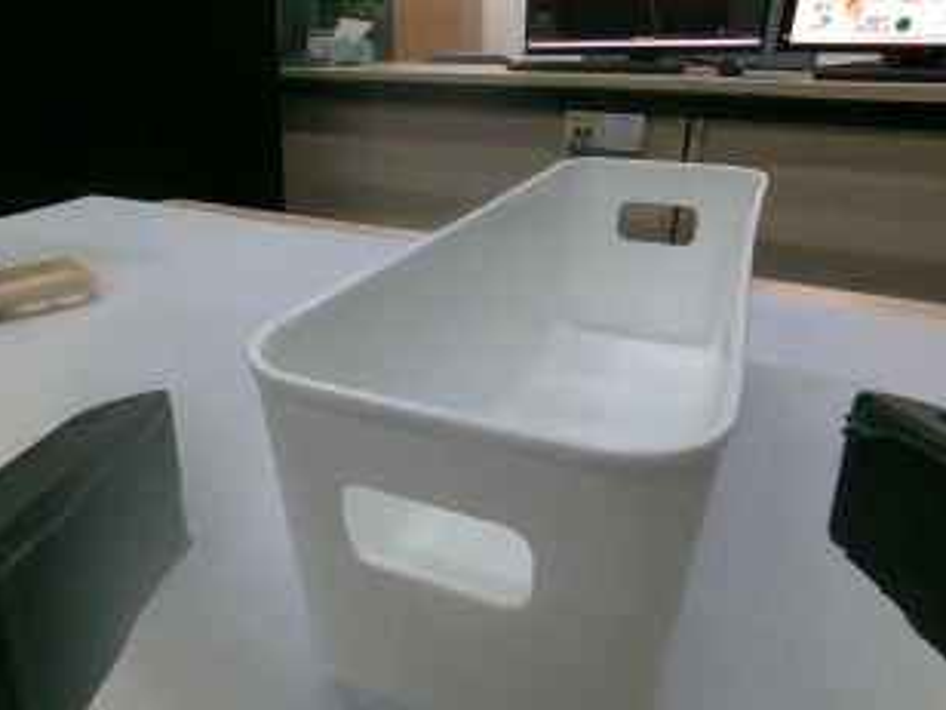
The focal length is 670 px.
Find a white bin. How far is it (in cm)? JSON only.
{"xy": [502, 382], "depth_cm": 30.7}
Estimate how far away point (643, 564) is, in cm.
11.6
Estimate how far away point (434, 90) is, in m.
1.24
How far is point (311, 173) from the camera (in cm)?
182.7
